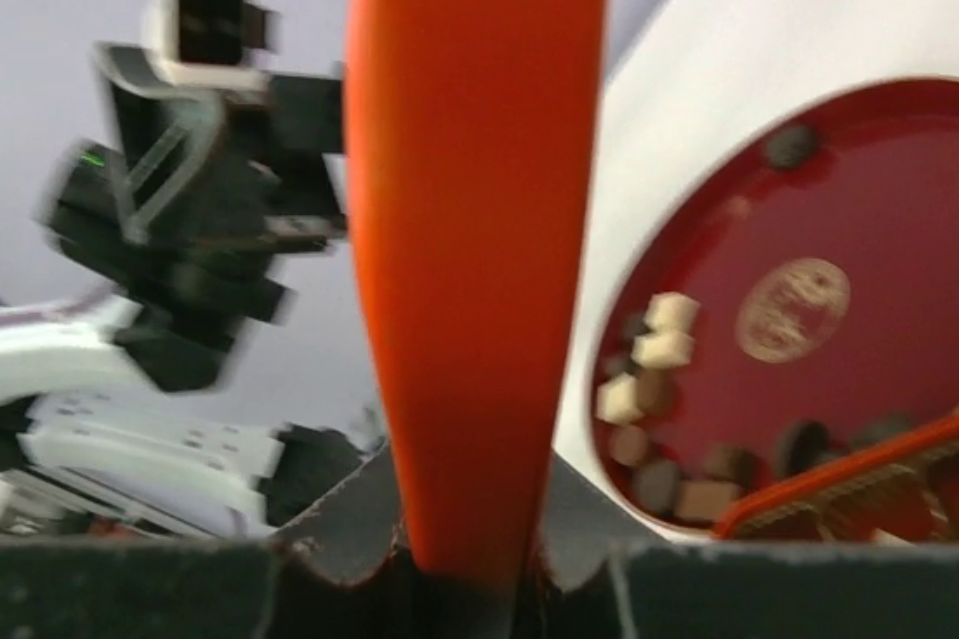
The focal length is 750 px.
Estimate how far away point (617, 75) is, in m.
0.89
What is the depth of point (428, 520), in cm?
7.4
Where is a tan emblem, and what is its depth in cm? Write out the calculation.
Location: (793, 308)
Edges: (748, 354), (836, 266)
Size in pixels = √((836 − 748)² + (354 − 266)²) = 124 px
Actual size ≈ 7.2 cm
Distance = focal length × actual size / size in pixels = 750 × 7.2 / 124 = 43.5 cm
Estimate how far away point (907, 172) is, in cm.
42.9
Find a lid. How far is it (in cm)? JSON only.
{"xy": [482, 162], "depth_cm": 5.0}
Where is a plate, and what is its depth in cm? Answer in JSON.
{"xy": [942, 197], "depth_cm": 39.9}
